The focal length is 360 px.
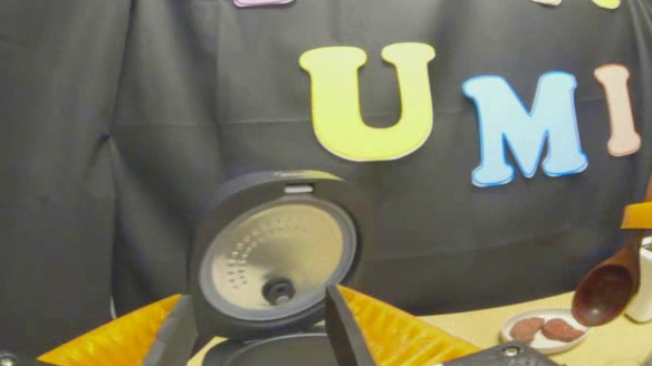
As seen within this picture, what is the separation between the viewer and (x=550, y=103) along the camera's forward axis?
0.870 metres

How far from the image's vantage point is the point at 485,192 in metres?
0.885

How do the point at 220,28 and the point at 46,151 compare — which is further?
the point at 220,28

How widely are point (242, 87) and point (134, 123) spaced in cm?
33.7

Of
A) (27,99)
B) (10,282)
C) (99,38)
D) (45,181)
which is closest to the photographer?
(10,282)

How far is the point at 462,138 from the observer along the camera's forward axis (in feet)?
2.911

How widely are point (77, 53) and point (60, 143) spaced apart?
292mm

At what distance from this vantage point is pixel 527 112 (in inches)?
34.62

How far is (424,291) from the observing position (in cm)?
88.5

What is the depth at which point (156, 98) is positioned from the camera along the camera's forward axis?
0.886 m

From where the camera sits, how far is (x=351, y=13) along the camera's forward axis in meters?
0.907

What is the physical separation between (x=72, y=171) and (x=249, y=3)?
749 millimetres

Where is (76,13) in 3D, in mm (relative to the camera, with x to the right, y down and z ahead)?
(-678, -507, 693)

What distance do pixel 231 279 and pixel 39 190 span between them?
0.562 metres

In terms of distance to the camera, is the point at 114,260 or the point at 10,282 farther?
the point at 114,260

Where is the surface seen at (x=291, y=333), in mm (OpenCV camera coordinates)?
(-39, 256, 488)

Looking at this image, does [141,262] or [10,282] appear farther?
[141,262]

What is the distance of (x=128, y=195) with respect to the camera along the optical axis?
0.875 metres

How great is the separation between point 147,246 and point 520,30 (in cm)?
129.5

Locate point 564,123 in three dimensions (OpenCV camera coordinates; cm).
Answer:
(71.1, -14.9, 86.7)

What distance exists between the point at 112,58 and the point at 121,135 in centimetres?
27.3

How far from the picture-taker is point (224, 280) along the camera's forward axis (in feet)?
1.468

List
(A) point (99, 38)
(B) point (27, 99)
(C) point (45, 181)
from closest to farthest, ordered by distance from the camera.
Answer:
(B) point (27, 99) → (C) point (45, 181) → (A) point (99, 38)
